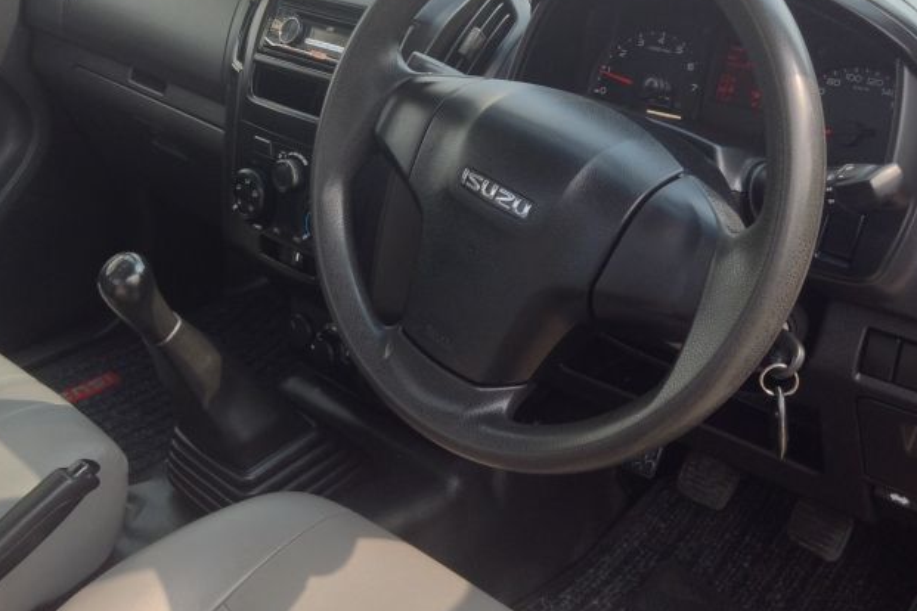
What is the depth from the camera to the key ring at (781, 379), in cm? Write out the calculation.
Opposite edges: (757, 379), (800, 379)
Actual size across the line of sight ≈ 4.0 cm
Size in the image = 800 - 757 = 43 px
Focal length ≈ 1190 px
Depth = focal length * actual size / size in the image = 1190 * 4.0 / 43 = 110.7 cm
